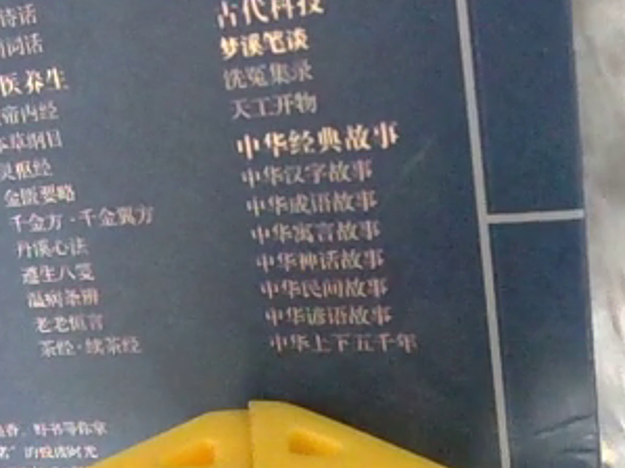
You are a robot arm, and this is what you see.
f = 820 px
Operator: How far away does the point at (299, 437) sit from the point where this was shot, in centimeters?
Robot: 8.3 cm.
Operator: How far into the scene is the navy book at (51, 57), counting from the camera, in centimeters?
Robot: About 8.1 cm from the camera.
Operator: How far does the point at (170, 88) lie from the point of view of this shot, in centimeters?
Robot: That's 8.1 cm.
